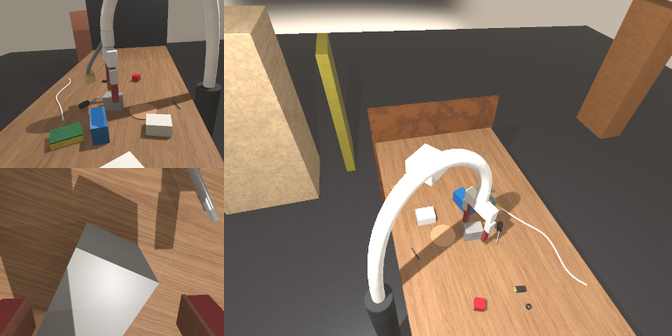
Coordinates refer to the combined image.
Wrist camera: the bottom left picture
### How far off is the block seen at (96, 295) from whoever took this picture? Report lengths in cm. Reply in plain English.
The block seen at (96, 295) has a depth from the camera of 8.5 centimeters.

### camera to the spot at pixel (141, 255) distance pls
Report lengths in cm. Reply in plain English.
The range from the camera to the spot at pixel (141, 255) is 11.1 centimeters.

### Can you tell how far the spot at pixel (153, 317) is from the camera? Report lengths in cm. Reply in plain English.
The camera sees the spot at pixel (153, 317) at a depth of 16.4 centimeters.

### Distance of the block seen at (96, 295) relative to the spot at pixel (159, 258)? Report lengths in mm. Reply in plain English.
A straight line from the spot at pixel (159, 258) to the block seen at (96, 295) would be 74 millimeters long.

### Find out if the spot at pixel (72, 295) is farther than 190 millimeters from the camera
no

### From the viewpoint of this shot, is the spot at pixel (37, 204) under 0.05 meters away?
no

